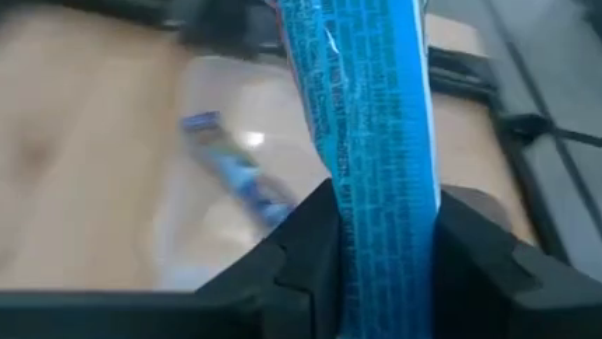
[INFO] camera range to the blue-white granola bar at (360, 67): 86 millimetres.
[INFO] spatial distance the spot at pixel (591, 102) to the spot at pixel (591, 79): 351 millimetres.
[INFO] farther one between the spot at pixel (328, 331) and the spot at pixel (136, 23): The spot at pixel (136, 23).
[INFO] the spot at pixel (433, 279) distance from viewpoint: 87 millimetres.
